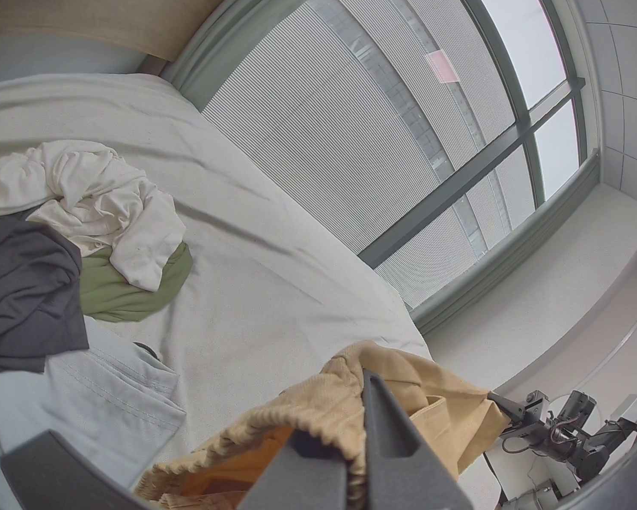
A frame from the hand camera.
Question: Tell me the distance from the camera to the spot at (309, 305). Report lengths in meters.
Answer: 0.560

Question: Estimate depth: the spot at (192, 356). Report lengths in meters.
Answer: 0.262

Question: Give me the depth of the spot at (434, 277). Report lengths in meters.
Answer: 1.665

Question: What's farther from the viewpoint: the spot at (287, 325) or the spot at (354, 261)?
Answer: spot at (354, 261)

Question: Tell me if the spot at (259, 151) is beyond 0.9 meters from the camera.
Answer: yep

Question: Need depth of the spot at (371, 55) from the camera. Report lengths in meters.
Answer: 0.881

